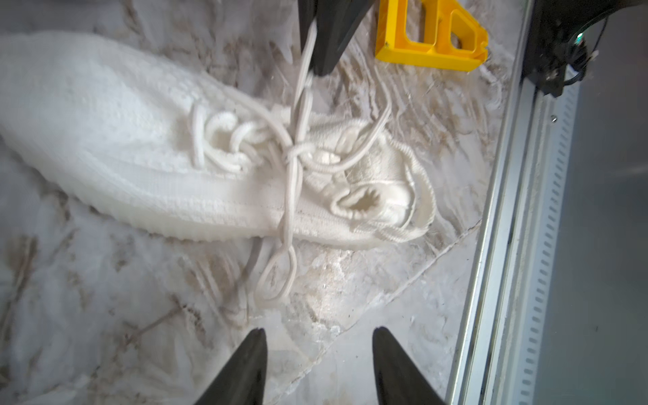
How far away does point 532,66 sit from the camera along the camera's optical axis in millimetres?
283

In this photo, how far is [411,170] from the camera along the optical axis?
0.446 ft

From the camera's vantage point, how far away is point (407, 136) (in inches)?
8.59

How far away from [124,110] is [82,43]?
1.26 inches

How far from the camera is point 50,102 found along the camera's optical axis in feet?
0.34

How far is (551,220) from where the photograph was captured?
297 millimetres

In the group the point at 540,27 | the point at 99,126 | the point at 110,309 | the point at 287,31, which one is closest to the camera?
the point at 99,126

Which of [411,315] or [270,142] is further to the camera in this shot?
[411,315]

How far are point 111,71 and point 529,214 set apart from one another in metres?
0.41

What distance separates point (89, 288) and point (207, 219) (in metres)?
0.08

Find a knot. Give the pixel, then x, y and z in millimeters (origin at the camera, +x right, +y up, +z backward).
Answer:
(294, 152), at (-12, 26, -109)

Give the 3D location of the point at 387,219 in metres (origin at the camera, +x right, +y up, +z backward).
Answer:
(0.038, -0.005, -0.128)

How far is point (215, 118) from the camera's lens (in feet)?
0.39

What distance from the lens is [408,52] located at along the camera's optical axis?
0.20 metres

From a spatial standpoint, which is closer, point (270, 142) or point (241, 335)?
point (270, 142)

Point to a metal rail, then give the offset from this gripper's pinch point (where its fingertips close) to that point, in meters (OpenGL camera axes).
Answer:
(509, 210), offset (0.224, 0.051, -0.173)

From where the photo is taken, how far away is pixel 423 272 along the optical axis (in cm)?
21.7

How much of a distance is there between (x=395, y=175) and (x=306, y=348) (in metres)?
0.14

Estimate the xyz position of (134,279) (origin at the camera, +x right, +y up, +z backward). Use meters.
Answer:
(-0.112, -0.039, -0.137)
